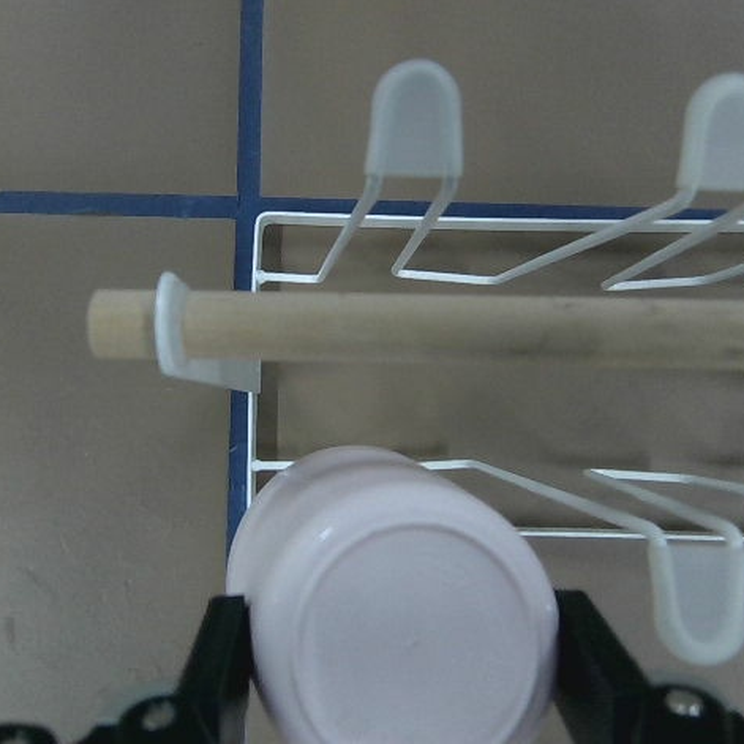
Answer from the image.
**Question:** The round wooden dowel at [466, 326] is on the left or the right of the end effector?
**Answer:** Right

